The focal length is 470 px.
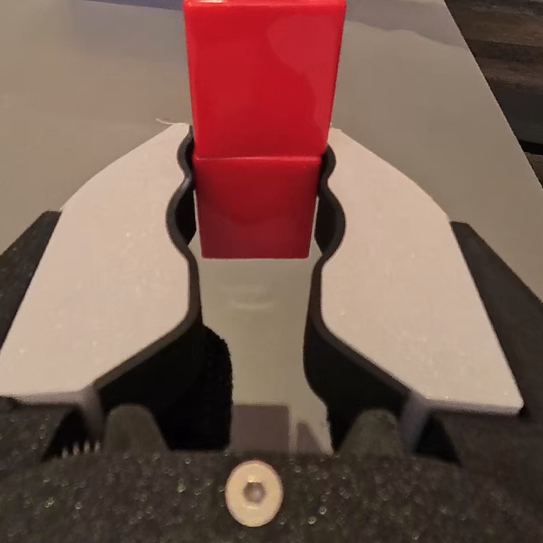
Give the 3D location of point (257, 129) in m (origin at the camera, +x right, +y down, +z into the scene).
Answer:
(-0.003, -0.033, 0.102)

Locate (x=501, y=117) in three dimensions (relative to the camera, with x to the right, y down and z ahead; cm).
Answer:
(18.9, -12.9, 37.6)

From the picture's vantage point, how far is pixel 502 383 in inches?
2.78

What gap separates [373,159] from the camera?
10.9 centimetres

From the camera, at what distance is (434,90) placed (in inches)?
15.29

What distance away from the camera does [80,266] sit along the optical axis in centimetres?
8.2

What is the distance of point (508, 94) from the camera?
1.548 feet

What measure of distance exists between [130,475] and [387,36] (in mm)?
475

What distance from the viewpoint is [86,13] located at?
407 millimetres

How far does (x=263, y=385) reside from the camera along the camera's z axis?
241mm

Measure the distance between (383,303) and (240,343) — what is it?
0.18 meters

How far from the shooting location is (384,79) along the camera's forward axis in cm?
39.2

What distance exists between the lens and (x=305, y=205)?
12.1 centimetres

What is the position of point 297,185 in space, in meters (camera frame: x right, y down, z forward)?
(0.006, -0.022, 0.115)
